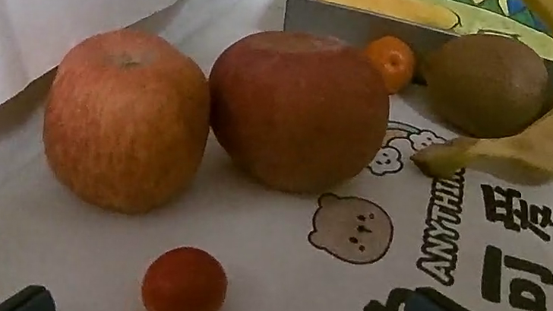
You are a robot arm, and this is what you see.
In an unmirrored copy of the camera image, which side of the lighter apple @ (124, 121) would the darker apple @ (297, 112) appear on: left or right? Right.
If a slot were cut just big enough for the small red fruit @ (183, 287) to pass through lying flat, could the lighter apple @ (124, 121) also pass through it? No.
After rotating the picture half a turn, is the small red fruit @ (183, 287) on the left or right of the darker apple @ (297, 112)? Right.
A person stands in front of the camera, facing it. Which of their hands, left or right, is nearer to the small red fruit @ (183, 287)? Right.
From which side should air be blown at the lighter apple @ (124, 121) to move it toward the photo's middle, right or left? Left.
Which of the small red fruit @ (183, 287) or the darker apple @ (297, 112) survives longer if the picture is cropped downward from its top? The small red fruit.
